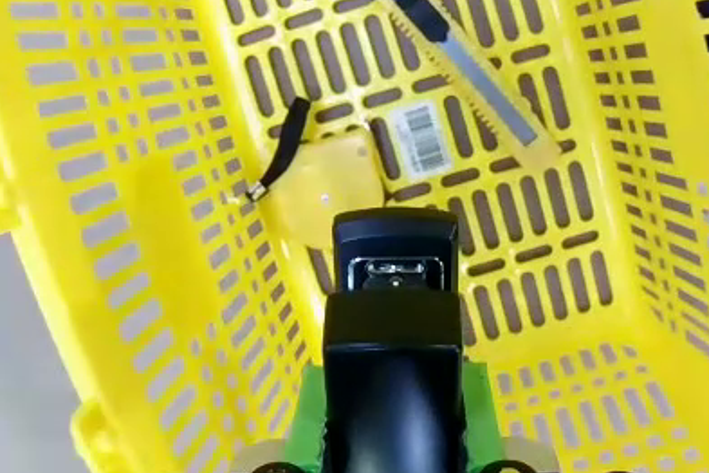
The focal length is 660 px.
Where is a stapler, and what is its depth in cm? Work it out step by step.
Location: (390, 423)
Endpoints: (325, 410), (464, 410)
Size in the image = 464 - 325 = 139 px
Actual size ≈ 2.6 cm
Distance = focal length · actual size / size in the image = 660 · 2.6 / 139 = 12.3 cm
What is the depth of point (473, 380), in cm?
13.0
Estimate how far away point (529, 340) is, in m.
0.368
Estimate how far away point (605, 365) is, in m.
0.334
